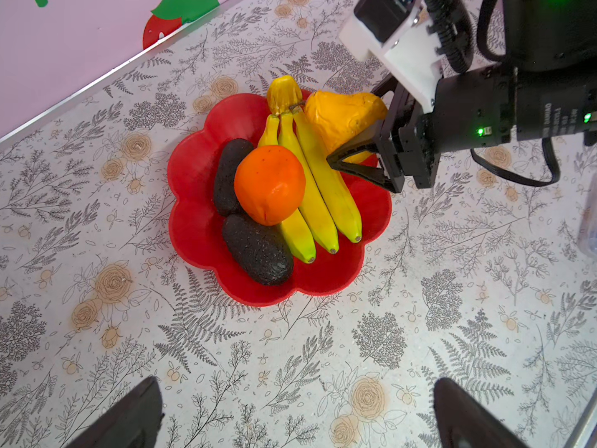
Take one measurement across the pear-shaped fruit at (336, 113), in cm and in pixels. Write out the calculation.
Actual size ≈ 5.8 cm
Endpoints: (314, 128), (368, 92)
Size in pixels = √((368 - 314)² + (128 - 92)²) = 65 px
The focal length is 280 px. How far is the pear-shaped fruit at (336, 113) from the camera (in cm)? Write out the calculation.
Depth = focal length × actual size / size in pixels = 280 × 5.8 / 65 = 25.0 cm
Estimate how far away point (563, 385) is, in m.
0.316
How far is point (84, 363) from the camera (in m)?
0.299
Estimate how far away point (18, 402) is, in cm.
28.6
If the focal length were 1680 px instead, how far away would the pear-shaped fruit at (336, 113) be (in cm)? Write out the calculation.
Depth = focal length × actual size / size in pixels = 1680 × 5.8 / 65 = 149.9 cm
